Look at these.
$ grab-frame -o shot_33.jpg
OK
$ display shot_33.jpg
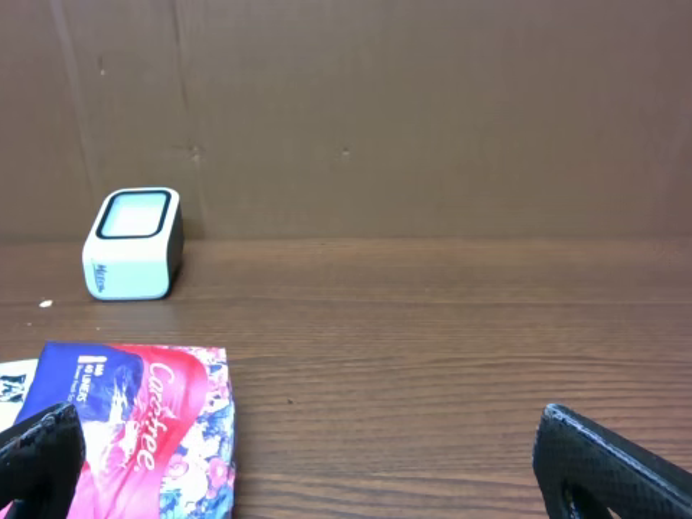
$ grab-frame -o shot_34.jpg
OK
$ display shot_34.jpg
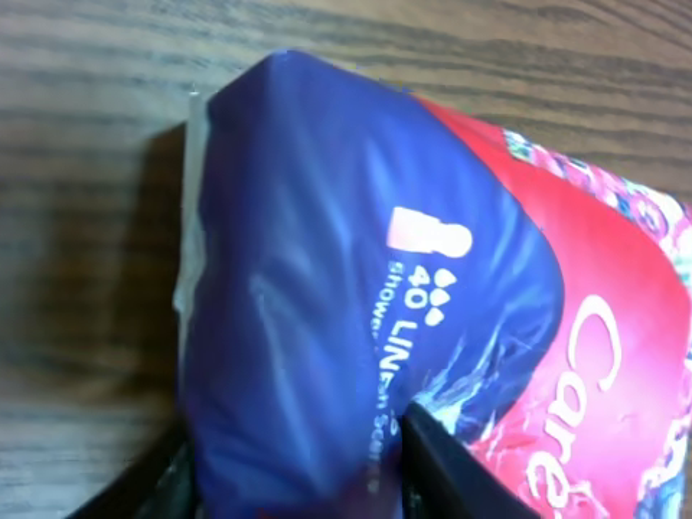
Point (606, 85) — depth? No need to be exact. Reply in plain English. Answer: Somewhere near 18cm.
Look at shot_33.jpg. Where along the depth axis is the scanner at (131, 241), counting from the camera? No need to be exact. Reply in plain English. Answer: The scanner at (131, 241) sits about 47cm away.
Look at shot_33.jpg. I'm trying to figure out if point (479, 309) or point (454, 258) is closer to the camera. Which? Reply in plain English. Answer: Point (479, 309).
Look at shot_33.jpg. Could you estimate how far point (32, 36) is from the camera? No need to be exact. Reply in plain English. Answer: The depth is 52cm.
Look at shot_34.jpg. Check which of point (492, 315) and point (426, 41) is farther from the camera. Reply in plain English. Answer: I think point (426, 41).
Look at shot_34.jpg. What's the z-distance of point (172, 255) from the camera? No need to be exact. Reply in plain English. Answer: It's roughly 11cm from the lens.
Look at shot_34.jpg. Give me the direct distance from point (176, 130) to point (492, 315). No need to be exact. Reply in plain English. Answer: About 8cm, straight-line.
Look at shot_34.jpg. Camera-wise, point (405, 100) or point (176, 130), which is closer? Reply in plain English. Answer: Point (405, 100), I think.
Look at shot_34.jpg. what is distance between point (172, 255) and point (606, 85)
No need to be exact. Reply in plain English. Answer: Estimated: 16cm.
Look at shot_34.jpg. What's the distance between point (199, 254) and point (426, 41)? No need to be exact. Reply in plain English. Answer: Around 10cm.
